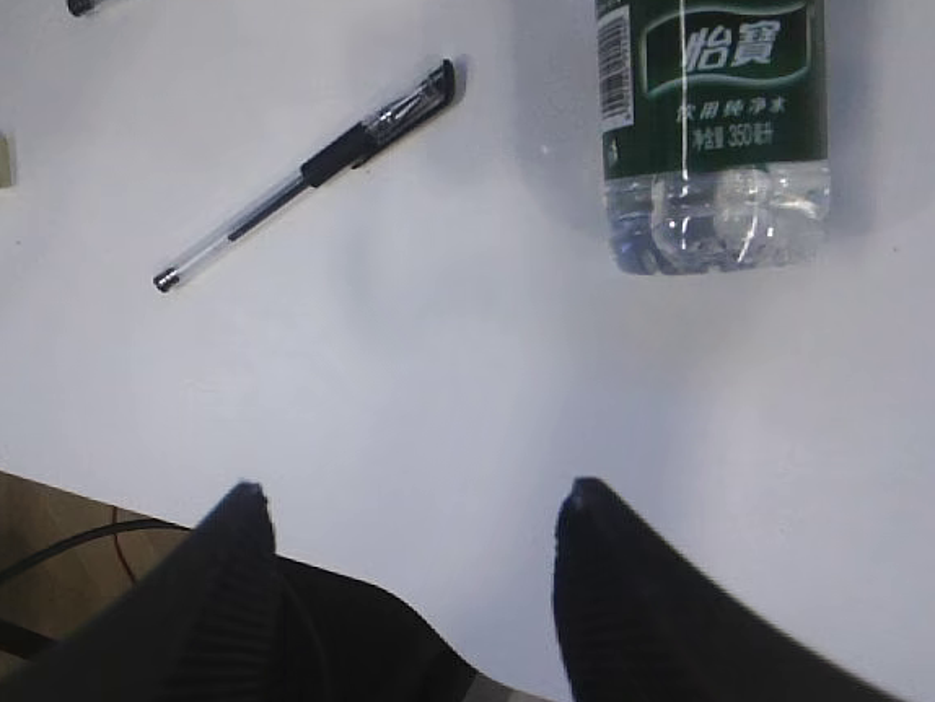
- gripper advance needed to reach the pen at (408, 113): 19 centimeters.
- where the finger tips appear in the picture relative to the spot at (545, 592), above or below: Above.
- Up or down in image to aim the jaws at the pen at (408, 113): Up.
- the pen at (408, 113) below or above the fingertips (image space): Above.
